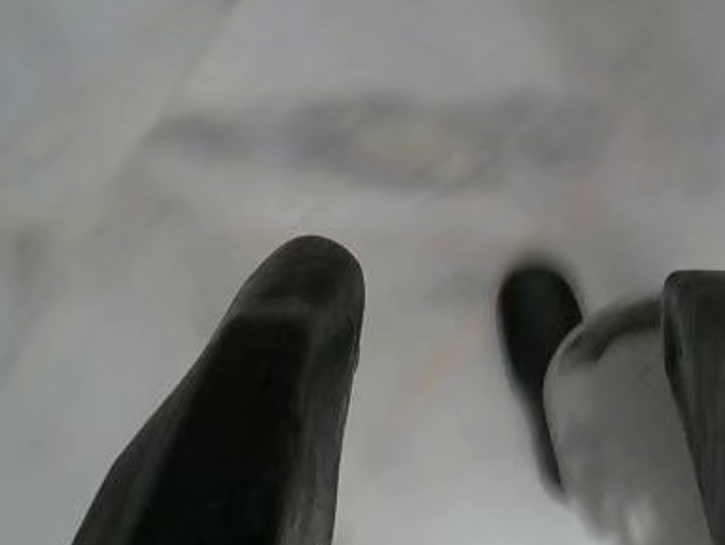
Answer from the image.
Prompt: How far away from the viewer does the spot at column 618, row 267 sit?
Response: 60.7 centimetres

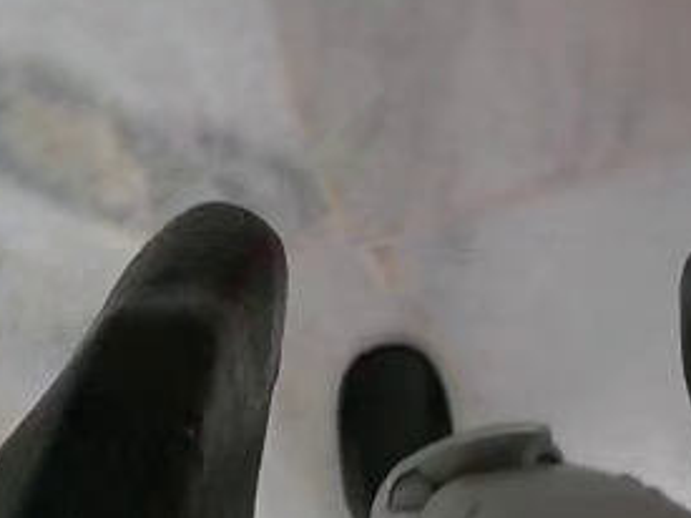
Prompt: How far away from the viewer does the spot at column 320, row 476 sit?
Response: 63.5 centimetres

